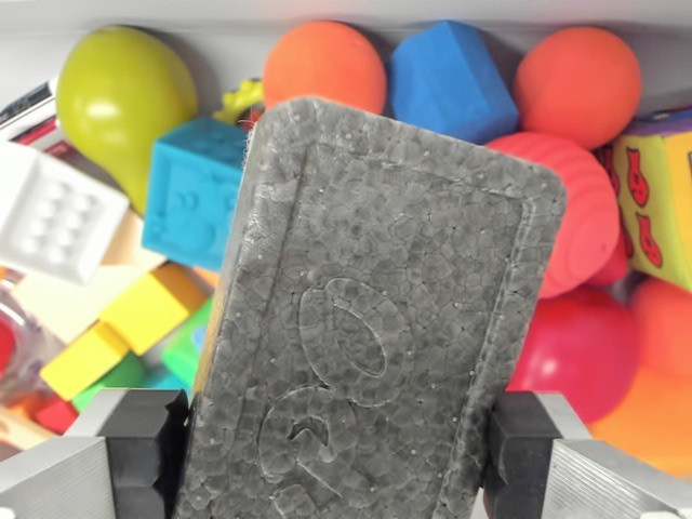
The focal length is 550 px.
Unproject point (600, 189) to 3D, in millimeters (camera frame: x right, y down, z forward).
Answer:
(107, -31, 240)

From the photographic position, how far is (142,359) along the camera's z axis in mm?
350

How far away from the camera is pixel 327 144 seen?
0.305ft

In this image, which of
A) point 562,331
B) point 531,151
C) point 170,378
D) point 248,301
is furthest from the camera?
point 170,378

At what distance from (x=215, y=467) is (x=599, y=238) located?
0.638ft

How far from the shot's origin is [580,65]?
0.829 feet

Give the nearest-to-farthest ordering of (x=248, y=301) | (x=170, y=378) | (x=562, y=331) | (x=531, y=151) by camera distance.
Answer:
1. (x=248, y=301)
2. (x=531, y=151)
3. (x=562, y=331)
4. (x=170, y=378)

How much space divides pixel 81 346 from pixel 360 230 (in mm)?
265

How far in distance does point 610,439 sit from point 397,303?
27.9 cm

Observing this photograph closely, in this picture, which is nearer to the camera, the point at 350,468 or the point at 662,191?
the point at 350,468

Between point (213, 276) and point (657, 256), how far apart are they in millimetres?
245

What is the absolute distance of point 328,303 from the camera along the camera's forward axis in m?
0.100

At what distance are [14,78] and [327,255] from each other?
0.290m

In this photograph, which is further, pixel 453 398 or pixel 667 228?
pixel 667 228

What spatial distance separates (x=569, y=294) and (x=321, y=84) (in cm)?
17.2

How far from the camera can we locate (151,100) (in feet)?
0.830

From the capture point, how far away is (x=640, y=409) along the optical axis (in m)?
0.322

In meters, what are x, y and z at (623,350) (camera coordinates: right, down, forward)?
(0.140, 0.047, 0.287)

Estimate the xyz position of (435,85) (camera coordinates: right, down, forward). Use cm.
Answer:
(3.7, -8.0, 25.2)

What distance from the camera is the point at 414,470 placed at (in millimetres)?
111

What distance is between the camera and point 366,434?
10.7 centimetres

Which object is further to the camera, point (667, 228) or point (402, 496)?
point (667, 228)

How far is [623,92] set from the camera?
0.839 feet
